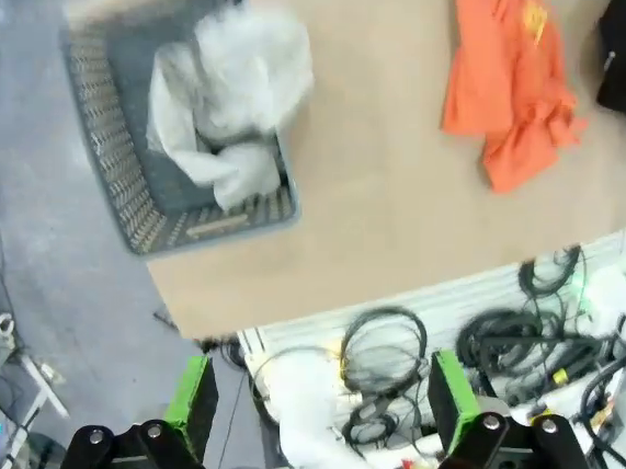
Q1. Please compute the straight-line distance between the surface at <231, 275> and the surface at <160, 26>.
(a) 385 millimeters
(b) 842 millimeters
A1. a

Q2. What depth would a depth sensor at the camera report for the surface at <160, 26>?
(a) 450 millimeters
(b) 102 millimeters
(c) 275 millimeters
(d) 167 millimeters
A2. a

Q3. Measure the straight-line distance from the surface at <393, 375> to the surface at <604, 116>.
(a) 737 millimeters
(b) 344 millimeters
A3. a

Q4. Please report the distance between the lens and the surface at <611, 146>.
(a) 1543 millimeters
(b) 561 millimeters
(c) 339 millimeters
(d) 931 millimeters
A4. b

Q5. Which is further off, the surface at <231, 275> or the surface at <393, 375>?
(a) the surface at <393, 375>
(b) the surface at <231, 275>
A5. a

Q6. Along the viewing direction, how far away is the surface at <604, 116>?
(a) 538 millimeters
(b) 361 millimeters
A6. a

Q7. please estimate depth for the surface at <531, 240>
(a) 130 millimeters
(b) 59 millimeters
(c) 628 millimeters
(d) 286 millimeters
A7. c

